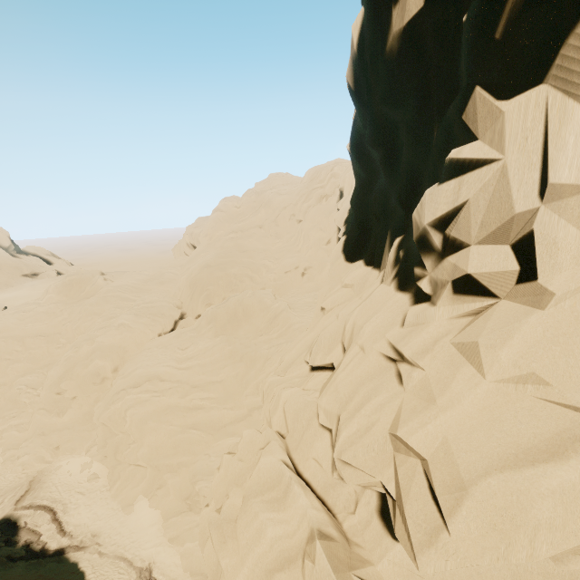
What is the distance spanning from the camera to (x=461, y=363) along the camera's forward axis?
4.75 metres

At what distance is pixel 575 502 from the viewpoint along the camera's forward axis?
3.23 metres

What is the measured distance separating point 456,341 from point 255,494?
5616 millimetres

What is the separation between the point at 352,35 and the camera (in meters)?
7.32

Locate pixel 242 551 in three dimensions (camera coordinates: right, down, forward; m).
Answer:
(-1.04, 5.72, 6.34)

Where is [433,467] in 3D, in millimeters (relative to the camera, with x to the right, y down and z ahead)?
(2012, 2482, 4062)

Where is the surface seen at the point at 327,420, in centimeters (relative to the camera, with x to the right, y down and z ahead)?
(90, 315, 697)

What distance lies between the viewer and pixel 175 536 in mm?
20609

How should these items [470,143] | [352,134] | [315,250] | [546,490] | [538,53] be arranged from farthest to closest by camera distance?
1. [315,250]
2. [352,134]
3. [470,143]
4. [538,53]
5. [546,490]

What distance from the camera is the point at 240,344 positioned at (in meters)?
26.1

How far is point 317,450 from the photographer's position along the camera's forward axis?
7.44m

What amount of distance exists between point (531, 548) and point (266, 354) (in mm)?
21285

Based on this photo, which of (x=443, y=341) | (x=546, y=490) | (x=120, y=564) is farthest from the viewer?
(x=120, y=564)

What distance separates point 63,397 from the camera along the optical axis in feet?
101

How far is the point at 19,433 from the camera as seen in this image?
1222 inches

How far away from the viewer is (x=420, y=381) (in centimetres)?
521

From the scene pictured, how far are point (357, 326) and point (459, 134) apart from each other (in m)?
4.84

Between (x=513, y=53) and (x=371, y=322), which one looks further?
(x=371, y=322)

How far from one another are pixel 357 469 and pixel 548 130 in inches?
231

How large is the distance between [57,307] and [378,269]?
143 feet

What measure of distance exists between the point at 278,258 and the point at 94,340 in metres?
22.4

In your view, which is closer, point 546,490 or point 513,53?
point 546,490

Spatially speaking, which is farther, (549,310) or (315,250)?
(315,250)
